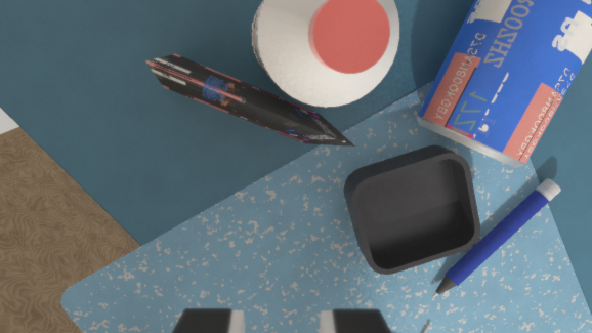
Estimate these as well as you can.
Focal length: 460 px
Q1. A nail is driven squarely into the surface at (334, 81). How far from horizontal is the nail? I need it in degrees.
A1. 37

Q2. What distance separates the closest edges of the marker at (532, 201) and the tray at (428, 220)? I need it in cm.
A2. 1.7

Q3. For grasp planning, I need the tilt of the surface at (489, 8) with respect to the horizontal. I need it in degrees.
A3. 73

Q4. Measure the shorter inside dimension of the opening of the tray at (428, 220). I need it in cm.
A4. 7.0

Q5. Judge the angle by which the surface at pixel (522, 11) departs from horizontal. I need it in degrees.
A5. 40

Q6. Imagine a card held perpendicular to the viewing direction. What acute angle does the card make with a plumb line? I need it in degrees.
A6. 73

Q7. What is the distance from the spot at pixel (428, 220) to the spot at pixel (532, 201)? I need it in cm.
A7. 8.0

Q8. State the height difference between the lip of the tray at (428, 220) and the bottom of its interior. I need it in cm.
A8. 2.1

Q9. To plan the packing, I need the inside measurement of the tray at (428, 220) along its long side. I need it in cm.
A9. 7.9

